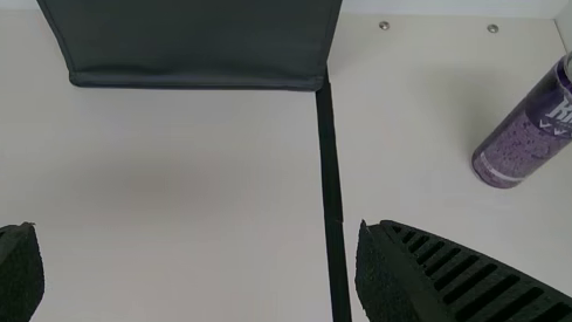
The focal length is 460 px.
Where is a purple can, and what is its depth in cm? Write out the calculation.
Location: (565, 103)
Opposite edges: (526, 96), (568, 143)
Size in pixels = √((568 − 526)² + (143 − 96)²) = 63 px
True size ≈ 5.5 cm
Depth = focal length × true size / size in pixels = 460 × 5.5 / 63 = 40.2 cm
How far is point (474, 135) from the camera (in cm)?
52.1
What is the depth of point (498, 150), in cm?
45.3
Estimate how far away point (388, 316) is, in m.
0.095
